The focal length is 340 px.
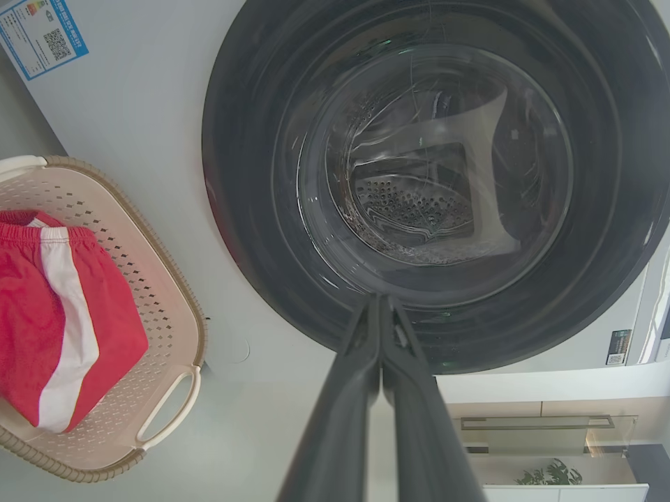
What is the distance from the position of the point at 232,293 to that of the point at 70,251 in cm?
17.1

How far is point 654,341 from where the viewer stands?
34.0cm

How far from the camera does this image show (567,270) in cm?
31.1

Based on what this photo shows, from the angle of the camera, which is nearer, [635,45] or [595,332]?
[635,45]

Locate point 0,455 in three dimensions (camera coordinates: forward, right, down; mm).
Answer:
(352, -326, 200)

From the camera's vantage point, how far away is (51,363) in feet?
1.02

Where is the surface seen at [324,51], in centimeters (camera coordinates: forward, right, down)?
(28.7, -0.9, -16.9)

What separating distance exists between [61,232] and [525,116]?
1.440 feet

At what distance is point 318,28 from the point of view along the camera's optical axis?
0.881 feet

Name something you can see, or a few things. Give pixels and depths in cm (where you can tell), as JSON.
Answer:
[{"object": "door", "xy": [443, 181]}, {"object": "basket", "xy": [137, 229], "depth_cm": 37.1}]

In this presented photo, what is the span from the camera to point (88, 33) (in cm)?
31.5

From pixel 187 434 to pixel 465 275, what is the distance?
1.699ft

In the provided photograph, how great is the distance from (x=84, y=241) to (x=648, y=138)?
1.647 ft

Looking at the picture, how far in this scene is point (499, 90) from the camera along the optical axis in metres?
0.29

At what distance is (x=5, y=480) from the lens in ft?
1.15

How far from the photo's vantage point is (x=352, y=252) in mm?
419

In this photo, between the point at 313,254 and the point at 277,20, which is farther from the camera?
the point at 313,254
